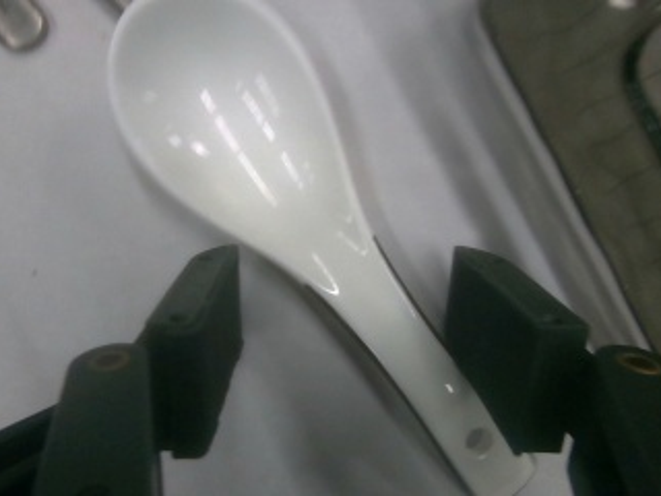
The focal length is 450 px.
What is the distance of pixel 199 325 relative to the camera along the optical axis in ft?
0.20

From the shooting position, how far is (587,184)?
10.7 centimetres

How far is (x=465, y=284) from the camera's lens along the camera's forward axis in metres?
0.09

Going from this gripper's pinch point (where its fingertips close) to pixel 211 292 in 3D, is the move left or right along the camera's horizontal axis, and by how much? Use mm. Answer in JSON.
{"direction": "left", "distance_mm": 21}

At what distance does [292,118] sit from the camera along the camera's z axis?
0.333 feet

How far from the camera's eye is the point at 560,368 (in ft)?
0.22

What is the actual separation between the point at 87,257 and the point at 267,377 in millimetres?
53

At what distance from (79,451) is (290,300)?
6.9 cm

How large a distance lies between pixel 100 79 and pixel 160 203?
35mm

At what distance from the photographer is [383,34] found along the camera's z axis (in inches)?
4.58

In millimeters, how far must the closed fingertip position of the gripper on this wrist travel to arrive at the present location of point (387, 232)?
16

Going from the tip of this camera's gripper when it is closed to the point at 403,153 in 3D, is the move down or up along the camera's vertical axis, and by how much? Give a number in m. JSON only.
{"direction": "up", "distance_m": 0.030}

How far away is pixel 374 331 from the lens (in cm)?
9.3

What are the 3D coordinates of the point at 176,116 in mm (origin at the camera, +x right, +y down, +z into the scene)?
(-34, -29, 98)

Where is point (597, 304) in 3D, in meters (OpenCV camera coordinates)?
(0.067, 0.014, 0.116)

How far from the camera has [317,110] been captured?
4.01 inches

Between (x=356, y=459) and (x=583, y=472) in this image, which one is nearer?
(x=583, y=472)

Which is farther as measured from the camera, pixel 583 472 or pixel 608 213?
pixel 608 213

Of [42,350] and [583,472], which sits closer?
[583,472]

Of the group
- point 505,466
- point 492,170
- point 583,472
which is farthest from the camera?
point 492,170

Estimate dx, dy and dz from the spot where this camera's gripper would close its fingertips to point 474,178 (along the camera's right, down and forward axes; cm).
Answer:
(3.4, -2.4, 0.3)

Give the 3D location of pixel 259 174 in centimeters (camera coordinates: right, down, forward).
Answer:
(-1.6, -1.7, 10.1)

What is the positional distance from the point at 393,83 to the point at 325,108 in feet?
0.08

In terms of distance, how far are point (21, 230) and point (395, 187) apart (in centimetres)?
9.4

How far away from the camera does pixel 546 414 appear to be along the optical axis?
0.230 ft

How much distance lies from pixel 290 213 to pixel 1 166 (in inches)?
2.94

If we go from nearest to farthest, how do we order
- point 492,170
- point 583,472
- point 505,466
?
1. point 583,472
2. point 505,466
3. point 492,170
